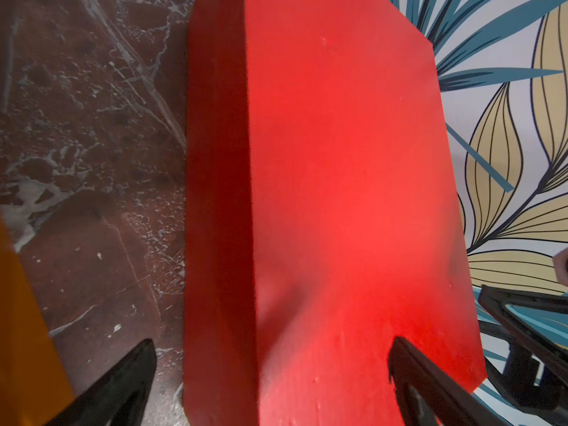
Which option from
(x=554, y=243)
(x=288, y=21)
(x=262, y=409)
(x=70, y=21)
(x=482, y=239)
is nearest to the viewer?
(x=262, y=409)

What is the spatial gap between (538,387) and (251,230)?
29.7 cm

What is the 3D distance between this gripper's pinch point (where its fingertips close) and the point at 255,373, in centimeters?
1.9

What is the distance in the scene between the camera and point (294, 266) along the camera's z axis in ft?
0.401

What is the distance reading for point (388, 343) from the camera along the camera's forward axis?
0.514 ft

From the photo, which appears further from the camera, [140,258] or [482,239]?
[482,239]

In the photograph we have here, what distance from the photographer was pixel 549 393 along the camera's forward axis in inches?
8.16

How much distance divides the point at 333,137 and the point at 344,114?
0.95 inches

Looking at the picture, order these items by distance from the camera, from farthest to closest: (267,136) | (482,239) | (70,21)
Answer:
(482,239), (70,21), (267,136)

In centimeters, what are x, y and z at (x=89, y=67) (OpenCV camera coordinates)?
(-15.1, -10.5, 17.6)

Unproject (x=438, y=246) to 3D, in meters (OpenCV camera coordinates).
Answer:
(0.138, 0.029, 0.222)

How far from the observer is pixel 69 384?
0.492 ft

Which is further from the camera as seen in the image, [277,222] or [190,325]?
[190,325]

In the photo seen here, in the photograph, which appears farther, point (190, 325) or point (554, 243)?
point (554, 243)

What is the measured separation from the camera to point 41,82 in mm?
158

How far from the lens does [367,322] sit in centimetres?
14.8

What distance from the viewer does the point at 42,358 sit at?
0.142 metres

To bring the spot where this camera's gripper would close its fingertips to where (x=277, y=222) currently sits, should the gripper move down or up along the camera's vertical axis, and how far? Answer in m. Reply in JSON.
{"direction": "up", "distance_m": 0.046}

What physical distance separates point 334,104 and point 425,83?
0.556 feet

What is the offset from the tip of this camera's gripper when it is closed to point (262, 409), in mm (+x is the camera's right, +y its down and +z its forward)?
(-5, 28, 6)

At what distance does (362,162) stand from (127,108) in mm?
191

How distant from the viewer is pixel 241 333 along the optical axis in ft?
0.379

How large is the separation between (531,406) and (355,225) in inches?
9.13

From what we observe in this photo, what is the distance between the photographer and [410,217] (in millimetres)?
200

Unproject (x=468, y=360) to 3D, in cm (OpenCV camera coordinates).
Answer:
(16.5, 12.4, 22.3)

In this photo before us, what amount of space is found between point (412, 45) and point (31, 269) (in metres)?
0.377

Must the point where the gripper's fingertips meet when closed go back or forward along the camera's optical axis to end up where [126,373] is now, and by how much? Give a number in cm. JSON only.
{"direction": "back", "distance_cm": 2.2}
